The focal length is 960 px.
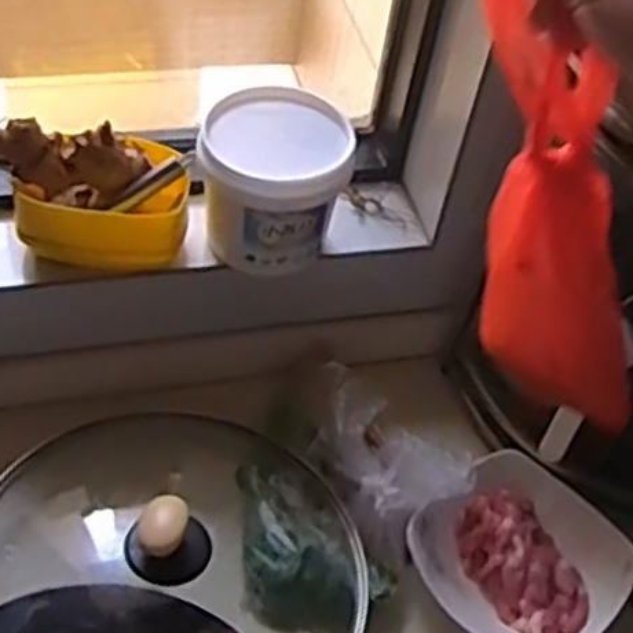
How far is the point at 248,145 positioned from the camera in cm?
79.5

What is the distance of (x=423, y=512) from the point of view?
0.821 meters

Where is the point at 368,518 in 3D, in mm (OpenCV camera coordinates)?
(44, 171, 814)

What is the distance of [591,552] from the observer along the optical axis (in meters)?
0.832

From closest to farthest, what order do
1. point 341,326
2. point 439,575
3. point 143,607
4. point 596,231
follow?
point 596,231, point 143,607, point 439,575, point 341,326

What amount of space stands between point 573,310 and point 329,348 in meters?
0.473

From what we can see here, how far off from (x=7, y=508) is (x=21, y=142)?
325mm

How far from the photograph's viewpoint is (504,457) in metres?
0.857

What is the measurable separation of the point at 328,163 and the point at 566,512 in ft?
1.196

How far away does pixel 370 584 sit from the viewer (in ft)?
2.563

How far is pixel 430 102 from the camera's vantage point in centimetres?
90.3

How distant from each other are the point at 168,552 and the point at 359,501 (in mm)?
178

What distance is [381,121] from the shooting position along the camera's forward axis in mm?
955

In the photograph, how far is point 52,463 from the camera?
2.910 feet

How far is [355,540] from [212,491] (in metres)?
0.157

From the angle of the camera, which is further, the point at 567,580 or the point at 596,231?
the point at 567,580

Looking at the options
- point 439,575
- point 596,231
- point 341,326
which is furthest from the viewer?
point 341,326

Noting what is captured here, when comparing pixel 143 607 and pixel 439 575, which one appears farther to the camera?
pixel 439 575

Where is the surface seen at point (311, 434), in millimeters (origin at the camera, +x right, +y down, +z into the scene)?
(-4, 107, 873)

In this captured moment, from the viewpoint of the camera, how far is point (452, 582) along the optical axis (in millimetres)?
820

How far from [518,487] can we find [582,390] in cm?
35.5

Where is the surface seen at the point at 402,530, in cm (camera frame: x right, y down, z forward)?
(7.3, 18.1, 81.7)

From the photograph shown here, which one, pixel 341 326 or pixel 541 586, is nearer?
pixel 541 586
